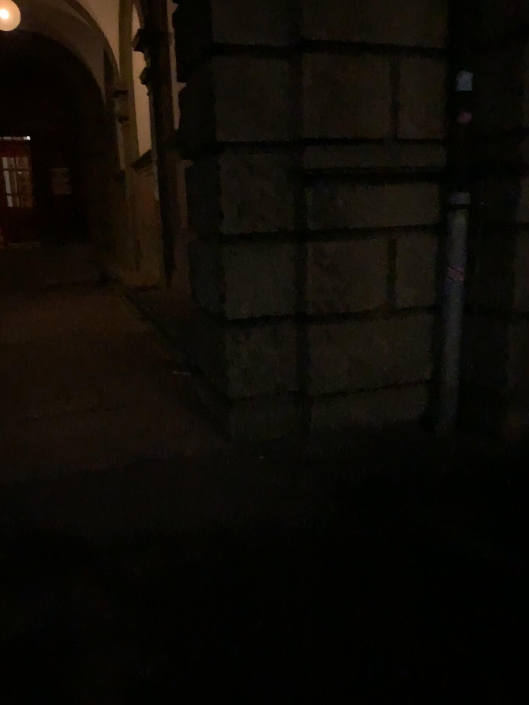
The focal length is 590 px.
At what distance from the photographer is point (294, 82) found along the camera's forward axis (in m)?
3.31

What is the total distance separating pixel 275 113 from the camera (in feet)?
11.1

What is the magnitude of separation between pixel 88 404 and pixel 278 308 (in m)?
1.77

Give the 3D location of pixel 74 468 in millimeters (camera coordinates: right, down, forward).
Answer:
(-1110, 726, 3459)

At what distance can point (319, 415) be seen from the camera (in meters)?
3.76

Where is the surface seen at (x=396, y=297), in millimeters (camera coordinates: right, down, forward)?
(841, -298, 3709)

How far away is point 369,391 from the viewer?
381cm

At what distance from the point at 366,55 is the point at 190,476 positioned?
8.44ft

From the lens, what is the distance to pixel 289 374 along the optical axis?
12.1ft

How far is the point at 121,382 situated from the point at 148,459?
1517 mm

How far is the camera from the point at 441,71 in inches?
136

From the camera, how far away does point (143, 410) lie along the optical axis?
171 inches

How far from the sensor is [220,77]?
3.26m

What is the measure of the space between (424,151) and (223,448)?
2.19 m

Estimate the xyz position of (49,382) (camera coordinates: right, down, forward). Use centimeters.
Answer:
(-177, 32, 488)

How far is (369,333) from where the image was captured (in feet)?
12.2
